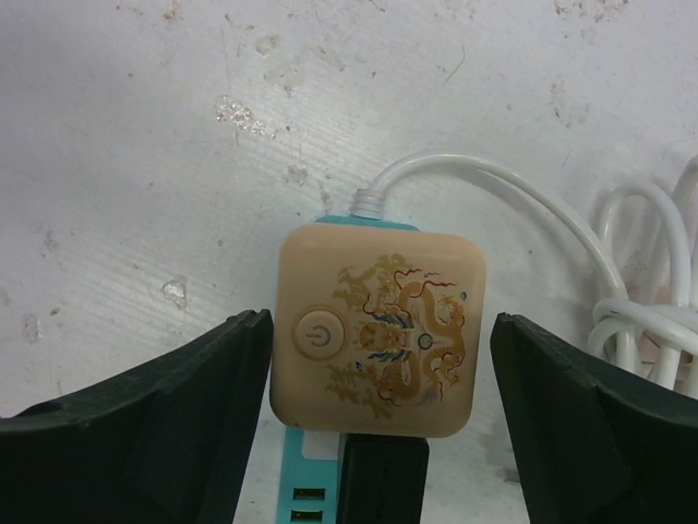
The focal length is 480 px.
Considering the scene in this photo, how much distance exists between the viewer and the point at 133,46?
199 millimetres

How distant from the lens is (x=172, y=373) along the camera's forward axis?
0.095 metres

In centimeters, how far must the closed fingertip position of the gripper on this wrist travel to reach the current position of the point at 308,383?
3.4

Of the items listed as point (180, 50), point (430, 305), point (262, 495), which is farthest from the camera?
point (262, 495)

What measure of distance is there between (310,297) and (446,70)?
13.9 cm

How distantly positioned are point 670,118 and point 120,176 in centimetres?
25.7

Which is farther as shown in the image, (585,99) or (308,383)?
(585,99)

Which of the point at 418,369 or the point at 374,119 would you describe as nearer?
the point at 418,369

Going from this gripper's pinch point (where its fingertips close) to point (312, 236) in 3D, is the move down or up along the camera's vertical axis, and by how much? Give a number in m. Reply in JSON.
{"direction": "up", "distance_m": 0.025}

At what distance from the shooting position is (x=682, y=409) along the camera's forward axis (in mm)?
67

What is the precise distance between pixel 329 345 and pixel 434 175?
11.8 centimetres

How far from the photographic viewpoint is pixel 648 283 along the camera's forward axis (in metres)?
0.218

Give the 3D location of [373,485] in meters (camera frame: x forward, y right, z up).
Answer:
(0.139, 0.007, -0.066)

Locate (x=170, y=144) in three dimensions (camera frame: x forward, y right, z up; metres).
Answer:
(0.204, -0.074, 0.049)

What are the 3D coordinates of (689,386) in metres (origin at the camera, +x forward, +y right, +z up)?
(0.179, 0.138, -0.051)

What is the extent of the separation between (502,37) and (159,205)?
16.9 cm

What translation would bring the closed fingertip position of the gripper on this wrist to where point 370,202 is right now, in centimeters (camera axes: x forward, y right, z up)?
(5.9, 0.0, 4.4)

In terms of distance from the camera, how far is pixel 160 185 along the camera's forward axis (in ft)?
0.673

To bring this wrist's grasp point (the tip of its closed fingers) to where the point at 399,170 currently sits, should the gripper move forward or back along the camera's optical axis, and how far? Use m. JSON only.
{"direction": "forward", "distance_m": 0.062}

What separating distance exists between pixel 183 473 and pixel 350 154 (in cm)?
15.1

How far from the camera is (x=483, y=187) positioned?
0.217m

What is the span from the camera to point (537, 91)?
214 mm

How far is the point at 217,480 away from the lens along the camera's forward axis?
108 millimetres

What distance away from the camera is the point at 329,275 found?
0.124m

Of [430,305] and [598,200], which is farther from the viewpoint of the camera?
[598,200]

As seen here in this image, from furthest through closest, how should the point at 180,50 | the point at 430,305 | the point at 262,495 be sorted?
the point at 262,495 → the point at 180,50 → the point at 430,305

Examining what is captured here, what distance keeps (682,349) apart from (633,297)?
2.11 inches
